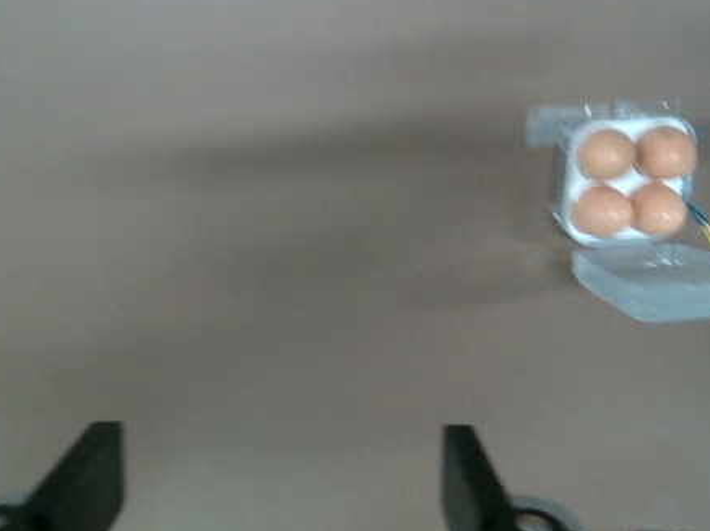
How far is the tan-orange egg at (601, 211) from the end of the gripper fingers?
Around 0.396 m to the tan-orange egg at (601, 211).
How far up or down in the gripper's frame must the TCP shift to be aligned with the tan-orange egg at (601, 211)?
Go 0.030 m up.
